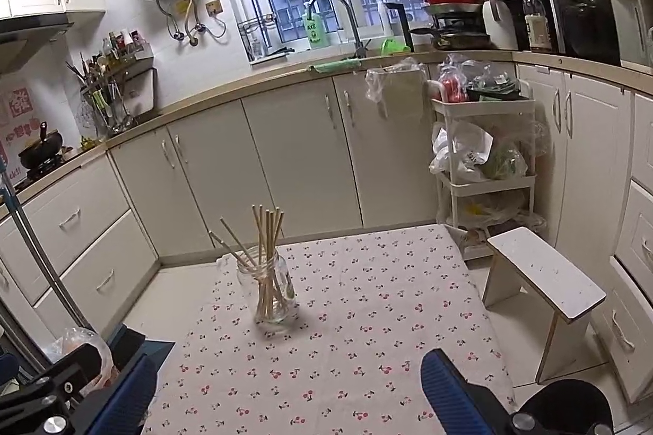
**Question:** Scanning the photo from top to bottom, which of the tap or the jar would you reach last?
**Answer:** The jar

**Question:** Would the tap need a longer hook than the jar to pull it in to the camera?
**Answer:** Yes

